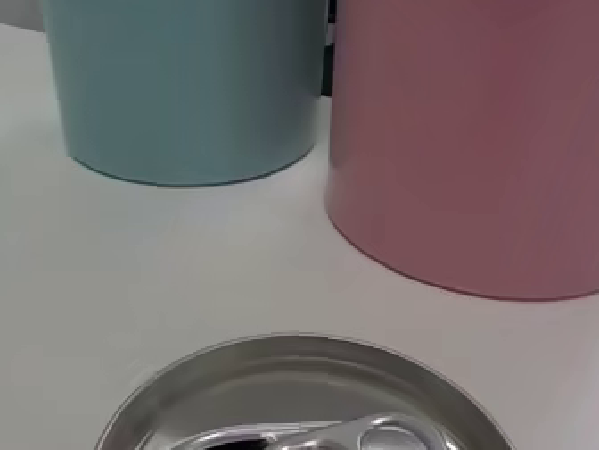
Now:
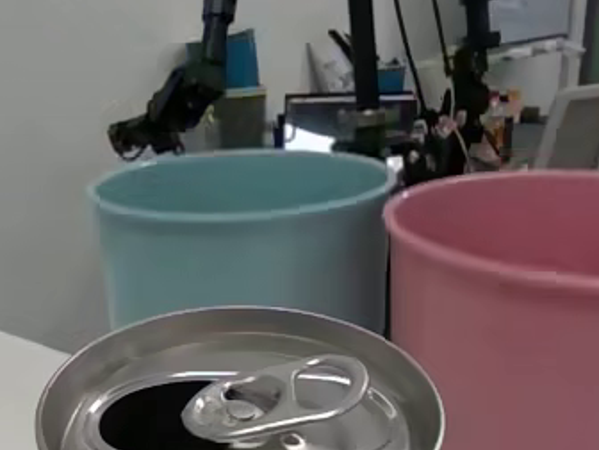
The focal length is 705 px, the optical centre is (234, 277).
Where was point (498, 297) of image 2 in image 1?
out of view
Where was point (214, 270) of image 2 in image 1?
out of view
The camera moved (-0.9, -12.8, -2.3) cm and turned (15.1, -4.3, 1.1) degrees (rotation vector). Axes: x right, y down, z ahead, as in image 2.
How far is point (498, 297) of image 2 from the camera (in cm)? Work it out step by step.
In image 1: out of view, so can't triangulate
Estimated depth ≈ 22.9 cm
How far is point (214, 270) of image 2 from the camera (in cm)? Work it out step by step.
In image 1: out of view, so can't triangulate
Estimated depth ≈ 31.5 cm
